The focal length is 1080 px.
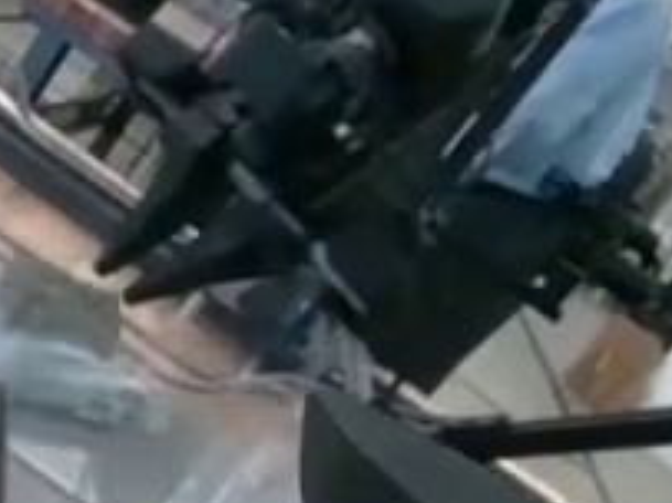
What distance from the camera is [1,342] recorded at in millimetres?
489

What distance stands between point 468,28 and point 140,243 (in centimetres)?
17.1

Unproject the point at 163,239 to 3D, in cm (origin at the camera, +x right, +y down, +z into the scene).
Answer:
(-8.1, -0.5, 50.0)

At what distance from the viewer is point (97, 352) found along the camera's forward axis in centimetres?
55.0

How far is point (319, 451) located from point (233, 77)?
0.383m

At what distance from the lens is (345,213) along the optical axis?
0.476 meters

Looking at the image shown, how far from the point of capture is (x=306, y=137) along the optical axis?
467 mm

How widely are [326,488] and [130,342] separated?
509 mm

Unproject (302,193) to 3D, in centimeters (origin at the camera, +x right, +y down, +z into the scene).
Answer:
(-1.6, -2.5, 47.4)

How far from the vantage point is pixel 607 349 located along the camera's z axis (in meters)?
4.485

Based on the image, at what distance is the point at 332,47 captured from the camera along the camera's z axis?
46.1cm

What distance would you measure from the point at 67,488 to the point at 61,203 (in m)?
0.319

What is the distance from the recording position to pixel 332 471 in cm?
9.8

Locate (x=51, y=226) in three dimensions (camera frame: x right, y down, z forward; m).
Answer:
(-0.184, -0.016, 0.678)

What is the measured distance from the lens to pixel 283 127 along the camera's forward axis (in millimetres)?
463

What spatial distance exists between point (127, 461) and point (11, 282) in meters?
0.138

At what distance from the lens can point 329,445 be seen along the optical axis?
0.324 ft
